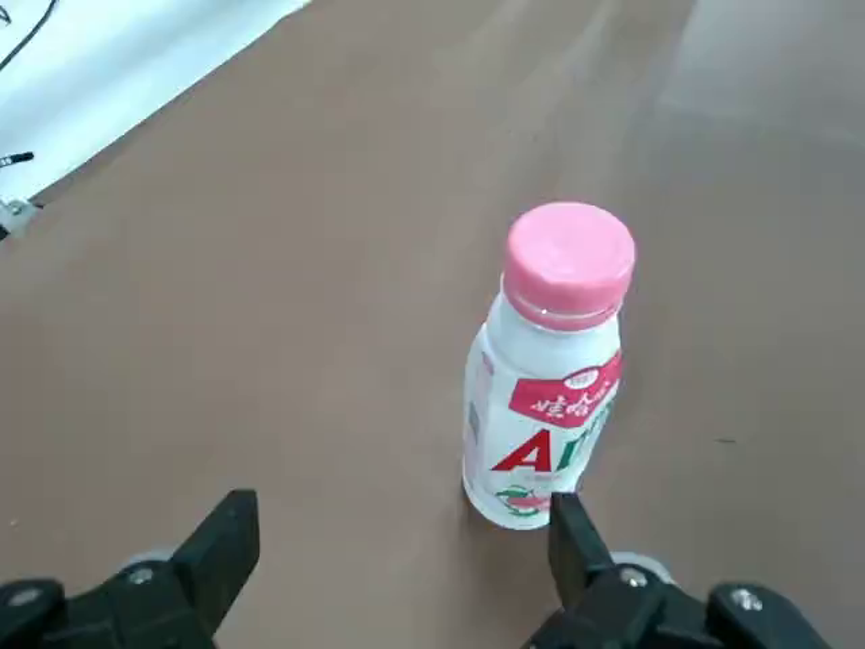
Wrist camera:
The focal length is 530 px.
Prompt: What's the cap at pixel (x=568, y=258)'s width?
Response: Around 1.5 in

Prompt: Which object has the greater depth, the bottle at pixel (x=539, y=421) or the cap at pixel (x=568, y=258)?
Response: The bottle

